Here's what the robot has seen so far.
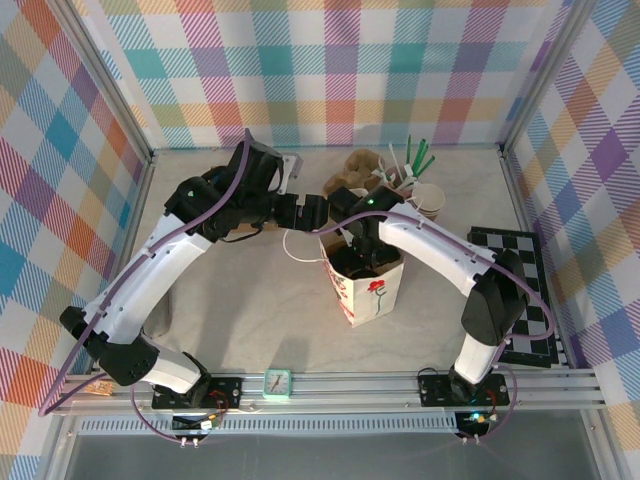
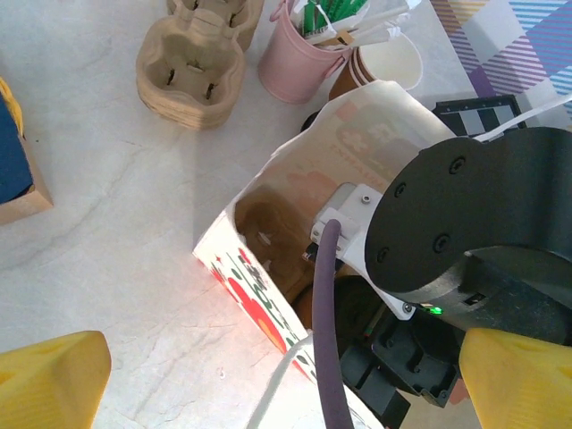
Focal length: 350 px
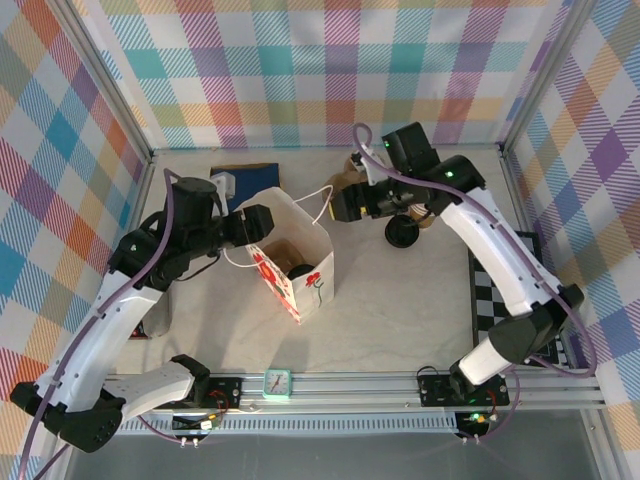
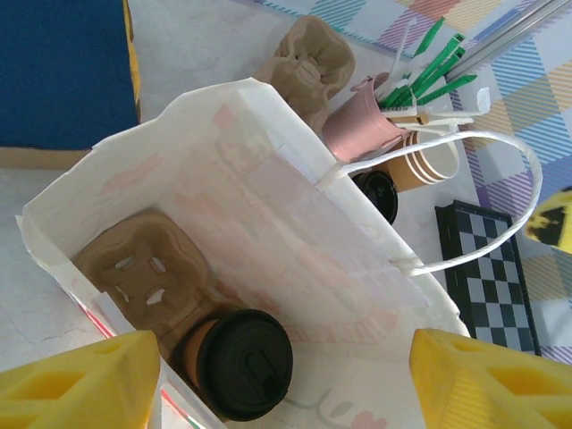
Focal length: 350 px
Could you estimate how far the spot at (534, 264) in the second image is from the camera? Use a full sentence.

The spot at (534, 264) in the second image sits 84 millimeters from the camera.

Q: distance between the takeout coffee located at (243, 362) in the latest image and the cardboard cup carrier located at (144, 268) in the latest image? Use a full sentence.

The actual distance between the takeout coffee located at (243, 362) in the latest image and the cardboard cup carrier located at (144, 268) in the latest image is close to 156 millimeters.

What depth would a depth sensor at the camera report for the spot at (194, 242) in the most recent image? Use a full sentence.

Along the camera's viewing axis, the spot at (194, 242) in the most recent image is 371 millimeters out.

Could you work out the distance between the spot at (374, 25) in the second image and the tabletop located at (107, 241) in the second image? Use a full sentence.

The distance of the spot at (374, 25) in the second image from the tabletop located at (107, 241) in the second image is about 351 millimeters.

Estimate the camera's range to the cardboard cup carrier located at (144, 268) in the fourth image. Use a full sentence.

The cardboard cup carrier located at (144, 268) in the fourth image is at a depth of 371 millimeters.

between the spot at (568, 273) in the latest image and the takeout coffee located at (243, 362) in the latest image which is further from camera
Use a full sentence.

In terms of distance to the camera, between the spot at (568, 273) in the latest image and the takeout coffee located at (243, 362) in the latest image the larger belongs to the spot at (568, 273) in the latest image.

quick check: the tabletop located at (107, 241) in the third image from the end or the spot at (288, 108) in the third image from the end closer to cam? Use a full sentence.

Between the tabletop located at (107, 241) in the third image from the end and the spot at (288, 108) in the third image from the end, the lens is nearest to the tabletop located at (107, 241) in the third image from the end.

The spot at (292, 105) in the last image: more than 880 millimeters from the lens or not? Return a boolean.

False

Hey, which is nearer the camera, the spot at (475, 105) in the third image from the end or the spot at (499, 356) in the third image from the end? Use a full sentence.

Between the spot at (499, 356) in the third image from the end and the spot at (475, 105) in the third image from the end, the nearer to the camera turns out to be the spot at (499, 356) in the third image from the end.

